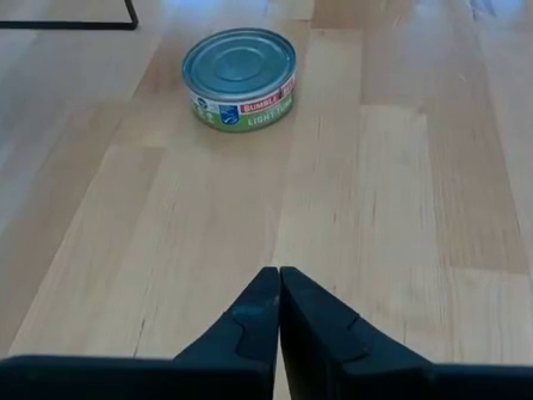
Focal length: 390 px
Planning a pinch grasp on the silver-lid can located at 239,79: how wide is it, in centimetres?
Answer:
The silver-lid can located at 239,79: about 8.0 cm.
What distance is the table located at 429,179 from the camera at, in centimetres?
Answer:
I'd say 23.9 cm.
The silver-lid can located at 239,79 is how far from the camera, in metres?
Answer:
Around 0.270 m.
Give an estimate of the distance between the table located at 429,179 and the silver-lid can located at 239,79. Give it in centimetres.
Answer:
Approximately 14.3 cm.
